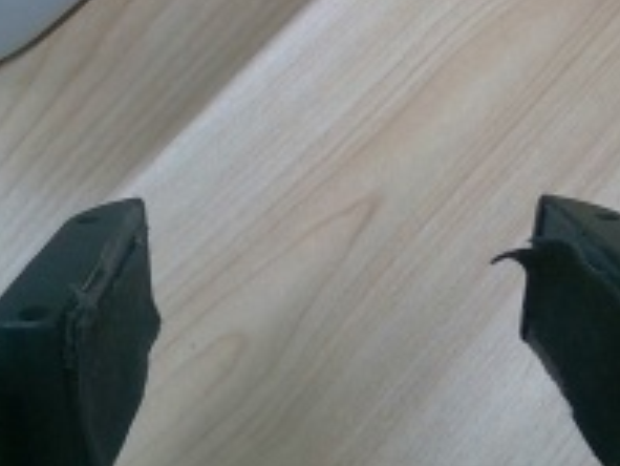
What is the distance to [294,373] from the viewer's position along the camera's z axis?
6.52 inches

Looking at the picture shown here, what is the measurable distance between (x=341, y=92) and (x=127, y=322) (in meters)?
0.11

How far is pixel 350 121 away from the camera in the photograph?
0.18m

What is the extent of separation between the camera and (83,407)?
0.08 m

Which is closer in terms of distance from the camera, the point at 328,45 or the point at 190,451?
the point at 190,451

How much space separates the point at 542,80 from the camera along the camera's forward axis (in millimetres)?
192

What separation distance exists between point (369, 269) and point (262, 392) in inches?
1.60

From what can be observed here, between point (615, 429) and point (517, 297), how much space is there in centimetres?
9.1

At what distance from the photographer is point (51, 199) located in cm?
17.2

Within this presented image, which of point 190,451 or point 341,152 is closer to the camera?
point 190,451

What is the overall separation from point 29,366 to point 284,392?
9.7 centimetres

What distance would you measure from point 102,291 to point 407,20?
0.456 feet

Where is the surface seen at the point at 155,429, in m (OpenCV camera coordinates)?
(-0.037, 0.047, 0.160)

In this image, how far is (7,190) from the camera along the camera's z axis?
17.2 cm

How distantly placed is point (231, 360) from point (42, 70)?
0.302 feet

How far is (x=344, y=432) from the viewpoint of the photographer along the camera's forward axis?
6.40 inches

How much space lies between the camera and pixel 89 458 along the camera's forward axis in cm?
7.8

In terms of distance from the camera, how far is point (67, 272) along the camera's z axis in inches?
3.31

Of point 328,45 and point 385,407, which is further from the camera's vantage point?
point 328,45

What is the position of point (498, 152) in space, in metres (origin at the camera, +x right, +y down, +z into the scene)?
(0.050, -0.021, 0.185)

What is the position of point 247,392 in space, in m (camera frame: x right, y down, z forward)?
(-0.015, 0.038, 0.163)
